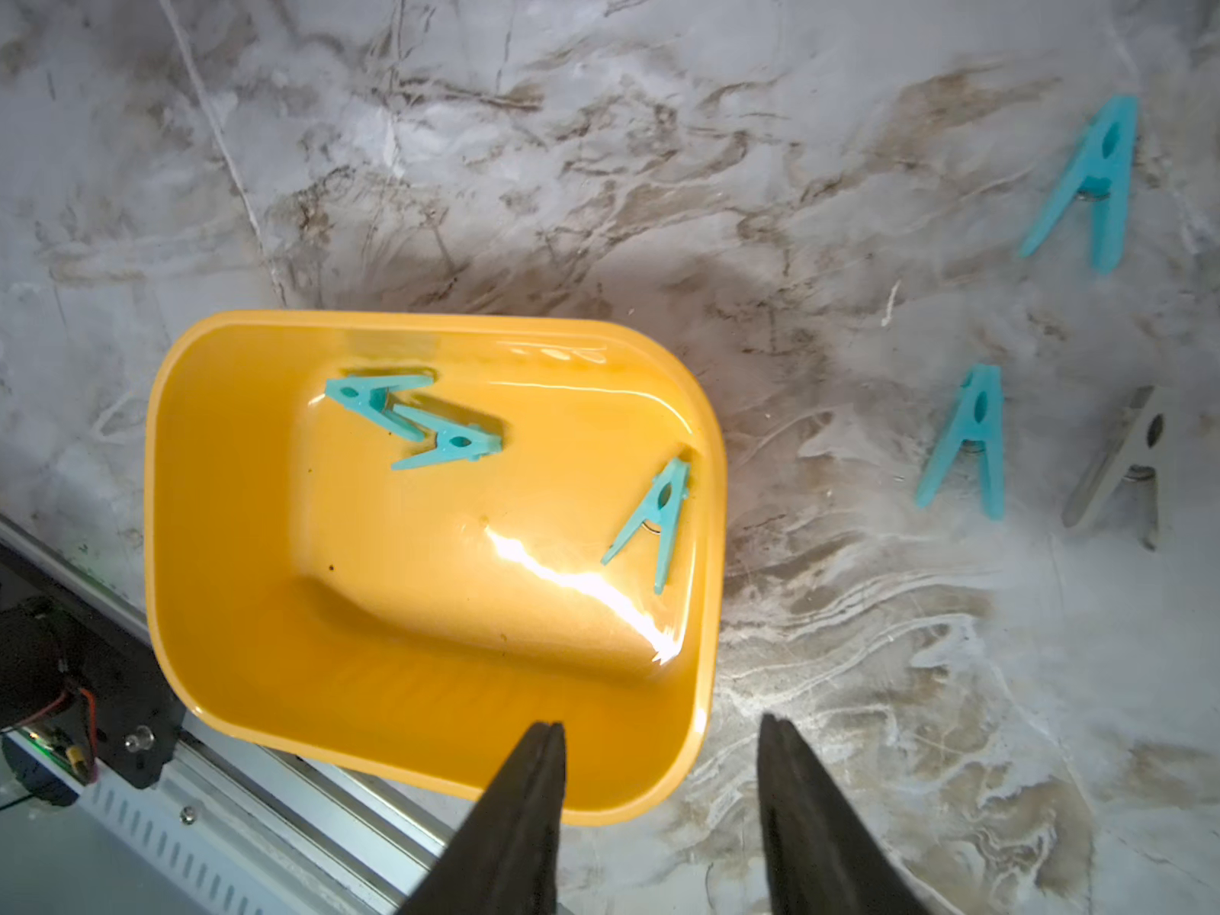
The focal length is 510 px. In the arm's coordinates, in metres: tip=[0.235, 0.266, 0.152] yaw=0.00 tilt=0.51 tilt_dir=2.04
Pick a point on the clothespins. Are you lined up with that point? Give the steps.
Clothespins: pixel (955, 438)
Spot straight below the gripper: (721, 621)
Offset right in the image ≈ 0.082 m
Offset up in the image ≈ 0.056 m
Image right, in the arm's axes = (cos(yaw), sin(yaw)) = (cos(0.00), sin(0.00)) = (1.000, 0.000)
Image up, in the arm's axes = (-sin(yaw), cos(yaw)) = (0.000, 1.000)
Move = offset right × image right + offset up × image up = 0.082 × (1.000, 0.000) + 0.056 × (0.000, 1.000) = (0.082, 0.056) m
Goal = tip + move = (0.235, 0.266) + (0.082, 0.056) = (0.317, 0.322) m
Distance to move = √(0.082² + 0.056²) = 0.099 m
Lined up (within 0.02 m)? 0.099 ≥ 0.02, so no
